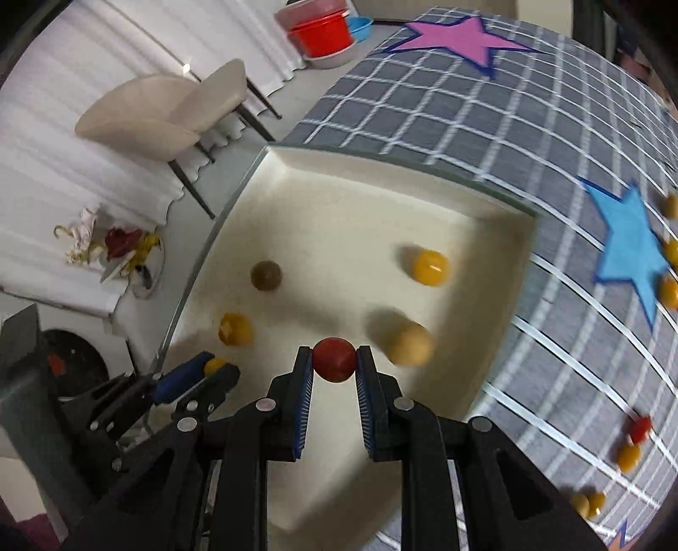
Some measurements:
Distance of point (x=359, y=444) from camera < 210 millimetres? True or false?
true
what's the real distance point (x=146, y=379) to point (x=245, y=302)
They're about 100 millimetres apart.
What depth would a depth sensor at the camera report for point (x=245, y=302)?
About 200 millimetres.
Depth estimate for point (x=367, y=497), please.
Somewhere near 132 millimetres.
How far apart are point (x=359, y=444) and point (x=514, y=353) in real space, point to point?
Around 111 millimetres.
Point (x=345, y=323) vs point (x=188, y=214): is the first one farther from the camera? True or false?
false
what depth is point (x=514, y=353) at
I'd say 125 millimetres.
